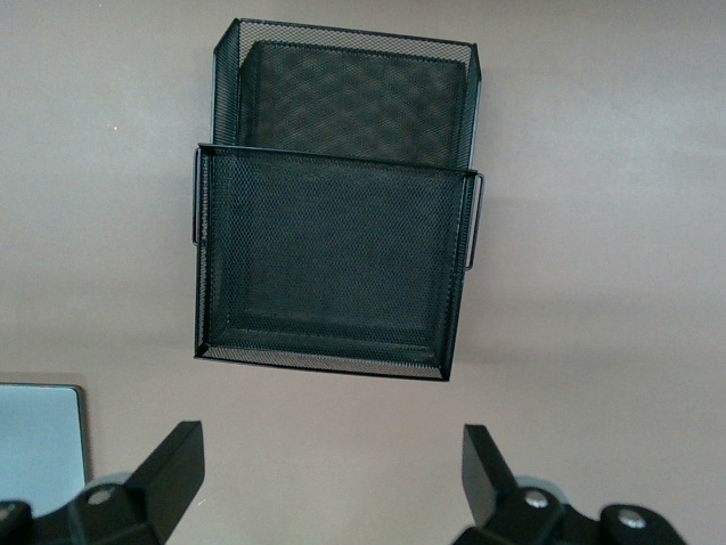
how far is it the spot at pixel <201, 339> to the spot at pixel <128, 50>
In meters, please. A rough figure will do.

0.36 m

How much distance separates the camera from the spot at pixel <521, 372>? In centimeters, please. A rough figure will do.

58 cm

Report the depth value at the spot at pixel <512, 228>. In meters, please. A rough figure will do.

0.55 m

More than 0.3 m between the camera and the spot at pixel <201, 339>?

yes

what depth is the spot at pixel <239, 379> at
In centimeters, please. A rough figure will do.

59 cm

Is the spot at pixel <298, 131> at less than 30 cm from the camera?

no

